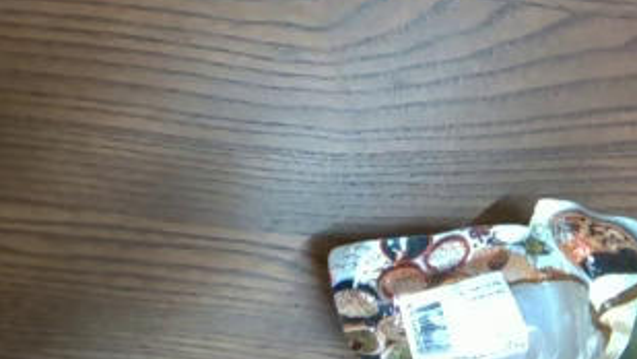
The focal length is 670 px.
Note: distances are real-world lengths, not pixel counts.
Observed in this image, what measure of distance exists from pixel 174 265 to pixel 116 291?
1.19 inches

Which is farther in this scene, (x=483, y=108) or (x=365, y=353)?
(x=483, y=108)

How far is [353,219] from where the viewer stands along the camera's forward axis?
1.074ft

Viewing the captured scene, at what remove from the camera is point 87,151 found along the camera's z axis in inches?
11.83

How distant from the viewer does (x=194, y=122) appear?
0.309 m

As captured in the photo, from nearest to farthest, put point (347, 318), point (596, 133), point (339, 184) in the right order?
point (347, 318) → point (339, 184) → point (596, 133)

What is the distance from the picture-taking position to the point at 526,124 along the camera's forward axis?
0.341 meters

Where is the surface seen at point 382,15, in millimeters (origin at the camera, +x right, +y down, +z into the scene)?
(29, -77, 324)

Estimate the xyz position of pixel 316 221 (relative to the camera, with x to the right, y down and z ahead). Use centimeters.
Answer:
(-0.2, 2.0, 32.4)

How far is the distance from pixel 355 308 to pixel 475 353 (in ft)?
0.183

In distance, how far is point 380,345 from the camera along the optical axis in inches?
11.84

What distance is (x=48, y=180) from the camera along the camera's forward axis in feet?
0.977

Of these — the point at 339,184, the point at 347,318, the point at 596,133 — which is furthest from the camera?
the point at 596,133

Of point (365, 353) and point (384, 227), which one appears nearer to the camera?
point (365, 353)

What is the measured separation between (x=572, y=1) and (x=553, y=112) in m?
0.054

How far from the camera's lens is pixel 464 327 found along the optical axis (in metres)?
0.298

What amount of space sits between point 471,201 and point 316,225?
0.077 m

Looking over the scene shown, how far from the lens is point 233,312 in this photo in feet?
1.046

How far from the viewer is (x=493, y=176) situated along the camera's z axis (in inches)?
13.39

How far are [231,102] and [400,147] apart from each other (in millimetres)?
84

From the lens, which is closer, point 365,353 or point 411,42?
point 365,353

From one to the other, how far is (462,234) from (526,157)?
6.3 cm

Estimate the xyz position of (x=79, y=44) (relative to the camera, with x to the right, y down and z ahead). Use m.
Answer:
(-0.110, -0.062, 0.297)
